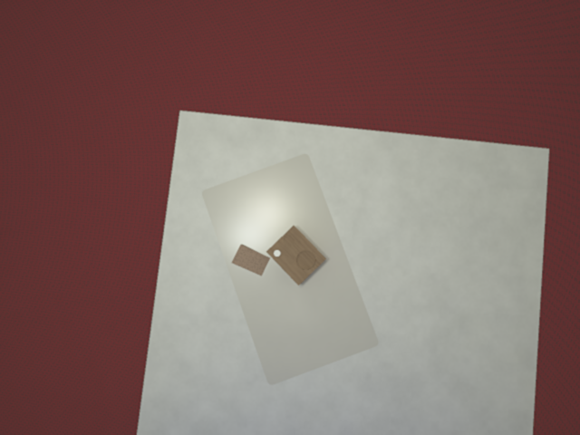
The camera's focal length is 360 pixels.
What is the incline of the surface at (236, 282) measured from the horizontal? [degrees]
About 1 deg
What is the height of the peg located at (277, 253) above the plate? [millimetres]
About 7 mm
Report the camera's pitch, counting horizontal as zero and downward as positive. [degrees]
About 86 deg
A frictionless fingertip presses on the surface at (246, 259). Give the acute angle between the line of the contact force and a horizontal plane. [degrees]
About 68 deg
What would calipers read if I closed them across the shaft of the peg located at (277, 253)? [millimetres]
About 14 mm
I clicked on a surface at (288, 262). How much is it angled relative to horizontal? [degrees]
About 0 deg
